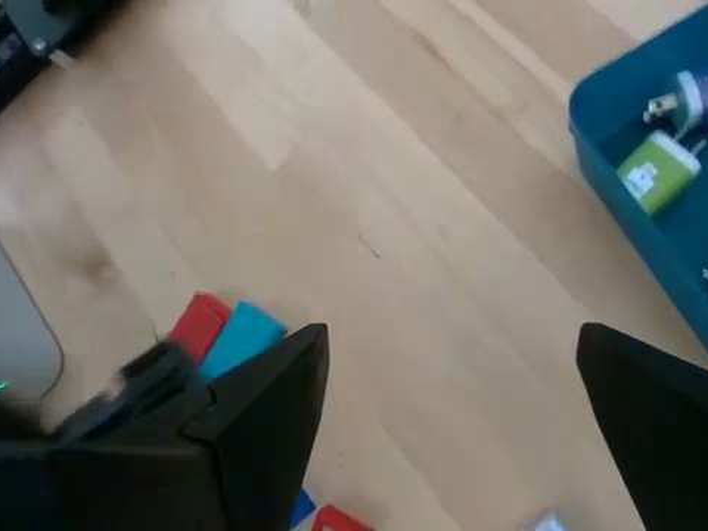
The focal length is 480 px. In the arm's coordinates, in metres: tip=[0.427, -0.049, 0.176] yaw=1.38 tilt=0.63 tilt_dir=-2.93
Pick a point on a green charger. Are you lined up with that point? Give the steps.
Green charger: at (661, 167)
Spot straight below the gripper: (517, 356)
Error right in the image ≈ 0.080 m
Error up in the image ≈ 0.096 m
Image right, in the arm's axes = (cos(yaw), sin(yaw)) = (cos(1.38), sin(1.38)) = (0.190, 0.982)
Image up, in the arm's axes = (-sin(yaw), cos(yaw)) = (-0.982, 0.190)
Move = error right × image right + error up × image up = 0.080 × (0.190, 0.982) + 0.096 × (-0.982, 0.190) = (-0.079, 0.097) m
Target = tip + move = (0.427, -0.049) + (-0.079, 0.097) = (0.348, 0.048) m
Length of the move = √((-0.079)² + 0.097²) = 0.125 m
Lined up (within 0.02 m)? 0.125 ≥ 0.02, so no
